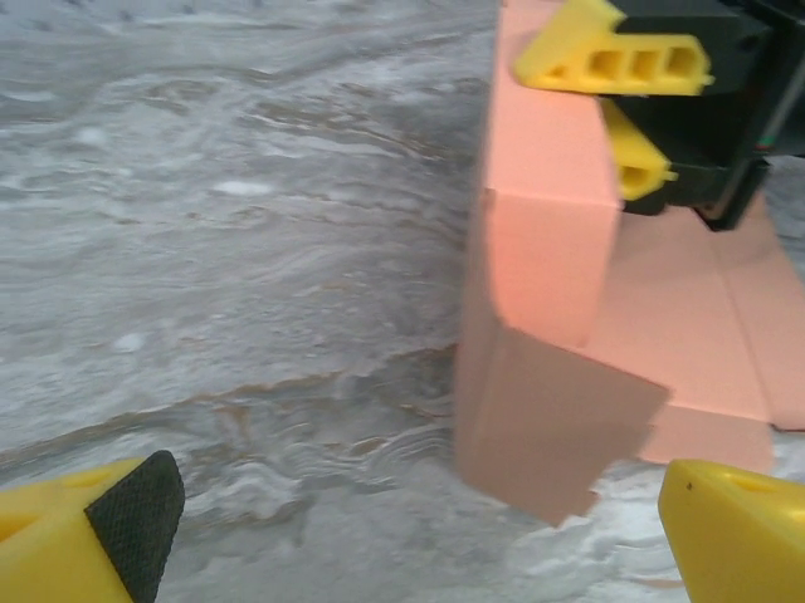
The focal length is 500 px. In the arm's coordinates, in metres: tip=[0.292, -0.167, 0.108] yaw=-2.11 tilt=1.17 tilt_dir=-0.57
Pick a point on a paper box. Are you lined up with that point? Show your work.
Paper box: pixel (541, 251)
Where the gripper would land if lowered straight down: (392, 594)
Offset right in the picture ≈ 0.037 m
Offset up in the picture ≈ 0.071 m
Picture right, in the arm's axes = (cos(yaw), sin(yaw)) = (cos(-2.11), sin(-2.11)) = (-0.513, -0.858)
Picture up, in the arm's axes = (-sin(yaw), cos(yaw)) = (0.858, -0.513)
Move = offset right × picture right + offset up × picture up = 0.037 × (-0.513, -0.858) + 0.071 × (0.858, -0.513) = (0.042, -0.068) m
Goal = tip + move = (0.292, -0.167) + (0.042, -0.068) = (0.334, -0.235) m
Distance to move = √(0.042² + (-0.068)²) = 0.080 m
Lined up (within 0.02 m)? 0.080 ≥ 0.02, so no
